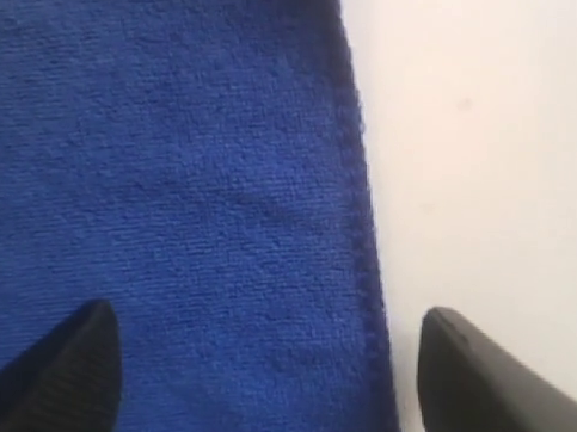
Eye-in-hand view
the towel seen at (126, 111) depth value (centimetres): 13.1
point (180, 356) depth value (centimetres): 13.4
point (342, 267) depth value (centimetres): 13.1
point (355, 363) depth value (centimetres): 13.3
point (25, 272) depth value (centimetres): 13.3
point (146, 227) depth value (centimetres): 13.2
